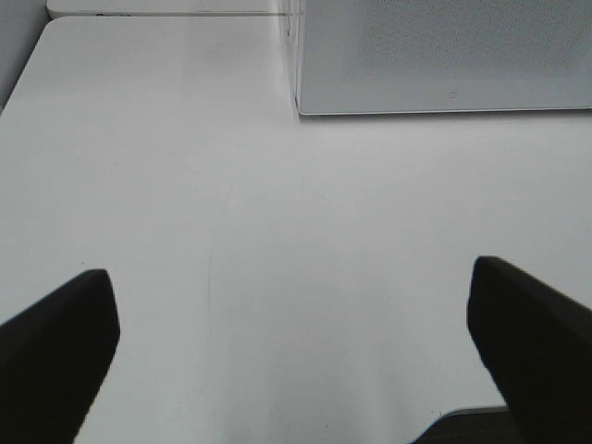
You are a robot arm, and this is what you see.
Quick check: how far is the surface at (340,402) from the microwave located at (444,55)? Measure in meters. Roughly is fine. 0.35 m
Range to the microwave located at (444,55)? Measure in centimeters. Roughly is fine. 48 cm
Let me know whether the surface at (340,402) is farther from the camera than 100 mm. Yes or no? yes
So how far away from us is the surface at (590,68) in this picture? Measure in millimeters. 508 mm
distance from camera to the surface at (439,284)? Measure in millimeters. 408 mm
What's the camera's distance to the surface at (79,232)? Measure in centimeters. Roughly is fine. 43 cm
